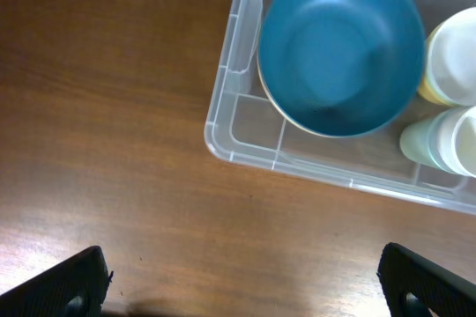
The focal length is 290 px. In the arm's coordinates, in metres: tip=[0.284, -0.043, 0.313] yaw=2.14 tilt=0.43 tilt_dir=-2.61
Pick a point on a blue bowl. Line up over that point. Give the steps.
Blue bowl: pixel (340, 53)
Where the gripper would land: (242, 175)
Gap right in the image ≈ 0.131 m
Gap up in the image ≈ 0.169 m
Image right, in the arm's axes = (cos(yaw), sin(yaw)) = (cos(2.14), sin(2.14)) = (-0.539, 0.842)
Image up, in the arm's axes = (-sin(yaw), cos(yaw)) = (-0.842, -0.539)
Move = gap right × image right + gap up × image up = 0.131 × (-0.539, 0.842) + 0.169 × (-0.842, -0.539) = (-0.213, 0.019) m
Goal = tip + move = (0.284, -0.043) + (-0.213, 0.019) = (0.071, -0.024) m
Length of the move = √((-0.213)² + 0.019²) = 0.214 m
Lined up before moving (within 0.02 m)? 0.214 ≥ 0.02, so no
